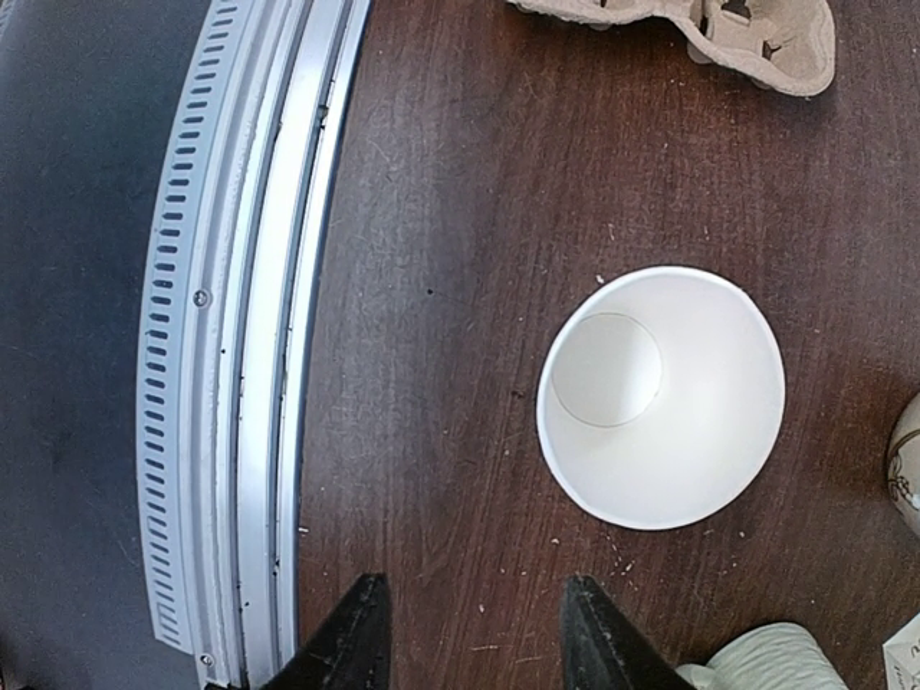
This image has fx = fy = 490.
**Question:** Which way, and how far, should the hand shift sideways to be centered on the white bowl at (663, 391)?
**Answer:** 102 millimetres right, more or less.

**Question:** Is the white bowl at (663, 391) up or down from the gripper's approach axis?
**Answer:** It's down.

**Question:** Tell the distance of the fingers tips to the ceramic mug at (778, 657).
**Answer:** It's 269 millimetres.

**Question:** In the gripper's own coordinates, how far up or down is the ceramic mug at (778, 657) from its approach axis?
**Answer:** It's 180 millimetres down in the gripper's frame.

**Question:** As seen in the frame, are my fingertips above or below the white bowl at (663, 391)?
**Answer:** In the frame, the fingertips are below the white bowl at (663, 391).

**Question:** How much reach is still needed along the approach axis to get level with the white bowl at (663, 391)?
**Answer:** Looks like 152 millimetres.

